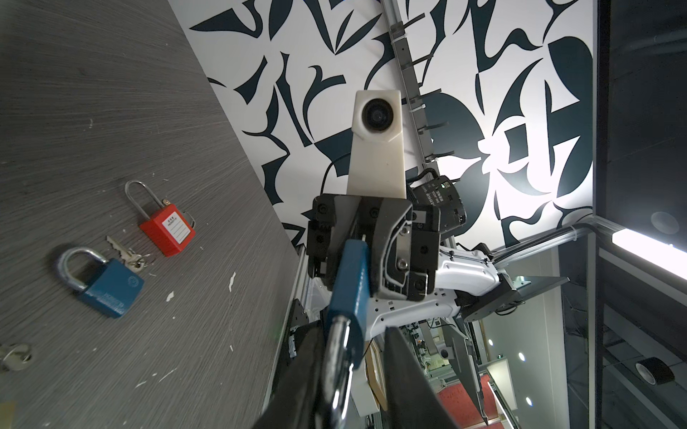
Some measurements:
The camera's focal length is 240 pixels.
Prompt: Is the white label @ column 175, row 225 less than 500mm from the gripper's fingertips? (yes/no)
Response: Yes.

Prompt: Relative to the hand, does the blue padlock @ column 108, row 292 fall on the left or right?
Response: left

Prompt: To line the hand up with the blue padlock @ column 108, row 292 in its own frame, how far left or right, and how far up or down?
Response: Left 206mm, down 67mm.

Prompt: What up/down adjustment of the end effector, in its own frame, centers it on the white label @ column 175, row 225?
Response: Down 61mm.

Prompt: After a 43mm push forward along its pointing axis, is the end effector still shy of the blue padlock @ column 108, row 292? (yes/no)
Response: Yes.

